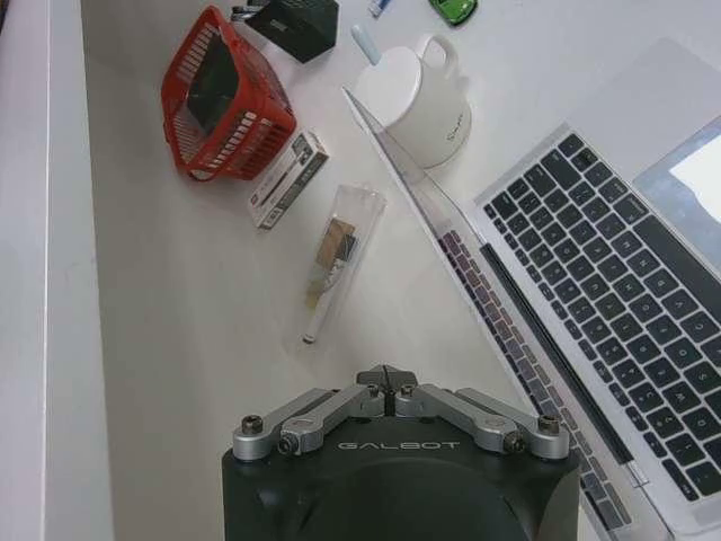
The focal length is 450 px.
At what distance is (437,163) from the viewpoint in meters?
0.48

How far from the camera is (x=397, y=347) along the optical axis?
477 millimetres

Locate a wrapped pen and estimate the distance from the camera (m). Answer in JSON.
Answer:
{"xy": [336, 257], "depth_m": 0.539}

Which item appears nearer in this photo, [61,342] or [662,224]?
[61,342]

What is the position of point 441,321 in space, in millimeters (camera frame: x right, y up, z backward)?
(79, -45, -449)

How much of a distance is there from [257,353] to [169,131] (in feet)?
1.29

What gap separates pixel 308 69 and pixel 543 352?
0.54 metres

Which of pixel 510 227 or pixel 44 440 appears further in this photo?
pixel 510 227

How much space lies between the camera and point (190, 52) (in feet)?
2.40

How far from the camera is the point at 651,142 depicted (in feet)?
1.12

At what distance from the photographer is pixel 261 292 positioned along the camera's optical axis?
62.3cm

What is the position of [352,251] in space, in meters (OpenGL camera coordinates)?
(-0.013, 0.030, -0.529)

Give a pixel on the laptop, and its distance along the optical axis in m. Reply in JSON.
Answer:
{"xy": [586, 339], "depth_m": 0.348}

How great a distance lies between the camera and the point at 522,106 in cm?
43.1

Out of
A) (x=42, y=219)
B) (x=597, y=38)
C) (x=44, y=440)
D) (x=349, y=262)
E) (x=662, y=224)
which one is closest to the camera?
(x=44, y=440)

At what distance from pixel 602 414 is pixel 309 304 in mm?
343

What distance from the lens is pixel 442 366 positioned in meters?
0.44

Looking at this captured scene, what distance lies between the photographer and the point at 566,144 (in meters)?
0.39

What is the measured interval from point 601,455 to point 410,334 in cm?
20.3

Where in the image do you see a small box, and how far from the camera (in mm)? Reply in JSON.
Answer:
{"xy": [290, 179], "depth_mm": 615}
